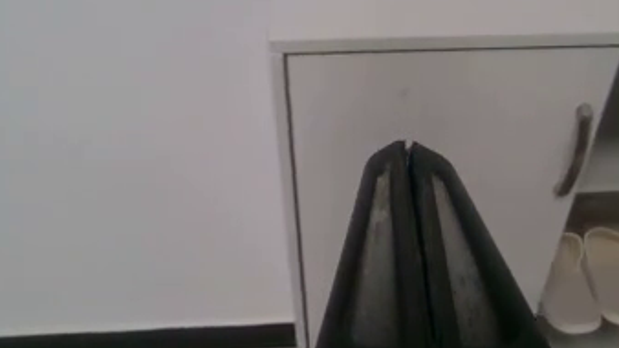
[request] What's the z-distance of the spot at pixel (607, 143) from the camera?
[reply] About 682mm from the camera.
[request] What's the distance to the spot at pixel (224, 167) from the camera position?
[reply] Somewhere near 877mm.
[request] Estimate the real-world distance between the spot at pixel (224, 167) and the spot at pixel (304, 268).
[reply] About 341mm, straight-line.
[request] Quick one: depth of the spot at pixel (304, 268)?
[reply] That's 573mm.
